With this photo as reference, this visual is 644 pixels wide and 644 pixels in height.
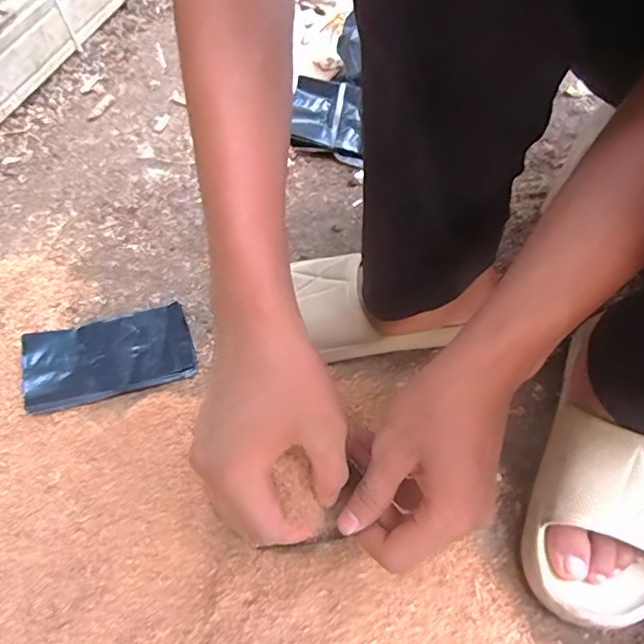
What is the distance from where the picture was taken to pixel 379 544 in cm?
28.0

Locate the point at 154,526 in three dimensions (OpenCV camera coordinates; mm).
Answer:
(-123, 151, 372)

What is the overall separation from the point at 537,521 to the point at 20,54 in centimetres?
76.9

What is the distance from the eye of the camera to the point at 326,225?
1.975ft

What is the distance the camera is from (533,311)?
262 millimetres

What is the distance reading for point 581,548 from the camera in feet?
1.23

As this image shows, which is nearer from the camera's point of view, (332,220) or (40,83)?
(332,220)

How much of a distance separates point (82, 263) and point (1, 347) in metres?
0.12

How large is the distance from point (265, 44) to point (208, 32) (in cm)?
3.2

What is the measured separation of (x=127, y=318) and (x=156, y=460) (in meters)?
0.16

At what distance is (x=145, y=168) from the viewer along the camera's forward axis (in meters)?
0.65

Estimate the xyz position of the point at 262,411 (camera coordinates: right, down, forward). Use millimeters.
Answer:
(-31, 47, 267)

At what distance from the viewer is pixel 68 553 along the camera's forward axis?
0.38 meters

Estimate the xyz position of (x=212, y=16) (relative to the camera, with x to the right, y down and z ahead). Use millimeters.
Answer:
(-59, -165, 273)

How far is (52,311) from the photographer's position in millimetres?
521

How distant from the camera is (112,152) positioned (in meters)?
0.66

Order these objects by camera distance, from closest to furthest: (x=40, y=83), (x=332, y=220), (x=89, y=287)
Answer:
(x=89, y=287)
(x=332, y=220)
(x=40, y=83)

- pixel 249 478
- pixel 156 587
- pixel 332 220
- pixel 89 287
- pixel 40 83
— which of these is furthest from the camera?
pixel 40 83

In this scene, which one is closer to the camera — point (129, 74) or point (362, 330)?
point (362, 330)

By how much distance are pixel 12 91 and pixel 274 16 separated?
51.4 centimetres

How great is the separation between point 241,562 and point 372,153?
0.956ft

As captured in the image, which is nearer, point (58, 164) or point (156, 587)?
point (156, 587)

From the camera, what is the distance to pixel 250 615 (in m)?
0.34
